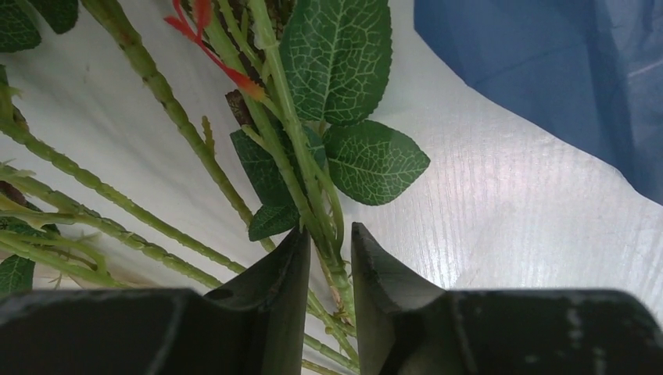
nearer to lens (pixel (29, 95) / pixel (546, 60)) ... pixel (546, 60)
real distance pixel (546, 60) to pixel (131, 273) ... 23 centimetres
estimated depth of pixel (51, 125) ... 15 centimetres
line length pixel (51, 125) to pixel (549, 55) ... 20 centimetres
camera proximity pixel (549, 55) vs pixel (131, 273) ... pixel (549, 55)
